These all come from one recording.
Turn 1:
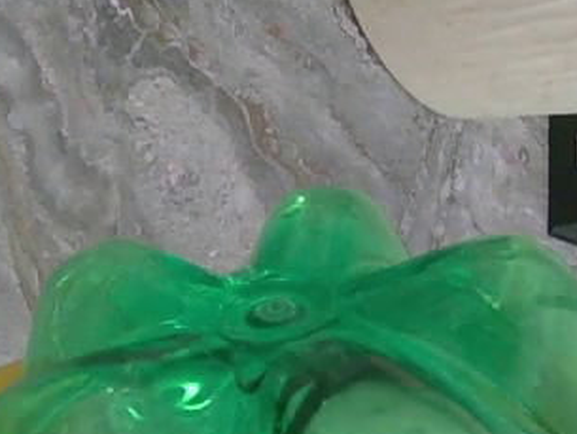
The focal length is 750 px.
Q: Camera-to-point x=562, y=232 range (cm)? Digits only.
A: 50.9
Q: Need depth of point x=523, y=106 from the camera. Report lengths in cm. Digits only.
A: 36.7
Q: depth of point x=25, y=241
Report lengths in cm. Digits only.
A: 22.8
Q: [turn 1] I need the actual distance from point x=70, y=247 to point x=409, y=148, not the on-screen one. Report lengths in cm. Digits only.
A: 20.2
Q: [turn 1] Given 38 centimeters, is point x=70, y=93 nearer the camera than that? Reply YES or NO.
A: YES
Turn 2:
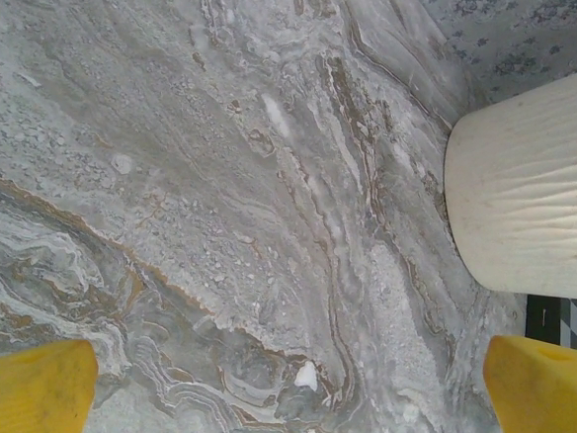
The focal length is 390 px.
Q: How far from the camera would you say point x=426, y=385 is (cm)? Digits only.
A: 35.4
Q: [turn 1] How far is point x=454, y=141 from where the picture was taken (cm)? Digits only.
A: 41.8
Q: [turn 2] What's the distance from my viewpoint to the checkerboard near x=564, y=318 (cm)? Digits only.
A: 51.3
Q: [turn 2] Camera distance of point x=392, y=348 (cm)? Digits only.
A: 32.7
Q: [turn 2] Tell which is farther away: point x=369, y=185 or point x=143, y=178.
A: point x=369, y=185
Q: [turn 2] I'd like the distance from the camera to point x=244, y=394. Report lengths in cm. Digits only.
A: 22.8
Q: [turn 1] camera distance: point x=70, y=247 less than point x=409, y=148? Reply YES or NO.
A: YES
